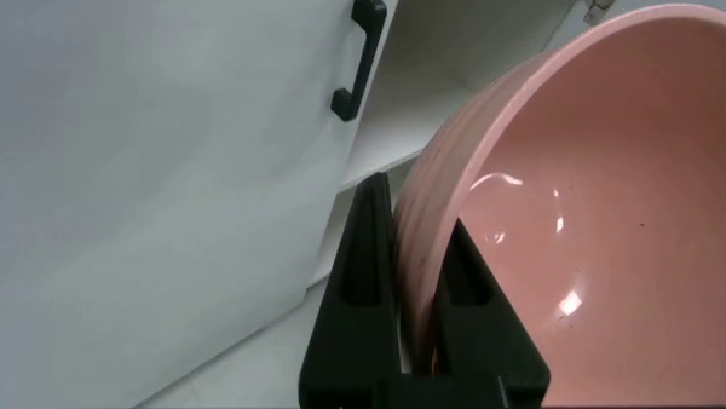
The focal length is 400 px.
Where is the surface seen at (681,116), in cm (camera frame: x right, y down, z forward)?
(10.1, -2.8, 12.4)

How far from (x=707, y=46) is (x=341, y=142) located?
1.084 ft

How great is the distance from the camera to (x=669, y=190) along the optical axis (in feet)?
0.470

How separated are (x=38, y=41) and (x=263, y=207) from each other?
0.238 m

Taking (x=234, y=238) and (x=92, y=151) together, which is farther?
(x=234, y=238)

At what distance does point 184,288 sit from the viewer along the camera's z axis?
414 mm

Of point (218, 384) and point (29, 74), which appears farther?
point (218, 384)

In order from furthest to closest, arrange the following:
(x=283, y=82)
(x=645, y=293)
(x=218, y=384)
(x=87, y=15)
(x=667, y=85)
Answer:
1. (x=218, y=384)
2. (x=283, y=82)
3. (x=87, y=15)
4. (x=645, y=293)
5. (x=667, y=85)

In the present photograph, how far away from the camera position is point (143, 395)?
54.7 cm

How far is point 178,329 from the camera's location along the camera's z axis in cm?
47.3

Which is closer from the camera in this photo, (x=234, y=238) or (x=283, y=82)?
(x=283, y=82)

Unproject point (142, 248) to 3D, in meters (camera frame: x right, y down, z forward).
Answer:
(-0.178, 0.036, 0.325)

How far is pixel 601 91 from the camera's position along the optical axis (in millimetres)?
123

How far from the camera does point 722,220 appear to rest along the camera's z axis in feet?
0.446

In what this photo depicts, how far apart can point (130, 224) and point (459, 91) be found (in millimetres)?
590

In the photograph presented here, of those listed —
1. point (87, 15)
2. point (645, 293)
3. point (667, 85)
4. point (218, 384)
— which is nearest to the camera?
point (667, 85)

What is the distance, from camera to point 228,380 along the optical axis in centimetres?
72.5

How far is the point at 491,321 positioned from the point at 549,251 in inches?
4.02

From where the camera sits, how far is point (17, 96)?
0.188 metres

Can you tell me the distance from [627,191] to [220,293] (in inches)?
17.26

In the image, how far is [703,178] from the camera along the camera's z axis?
13.5 centimetres

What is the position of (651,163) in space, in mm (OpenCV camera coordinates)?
(104, -15, 142)

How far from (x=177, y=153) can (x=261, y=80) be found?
0.076 meters
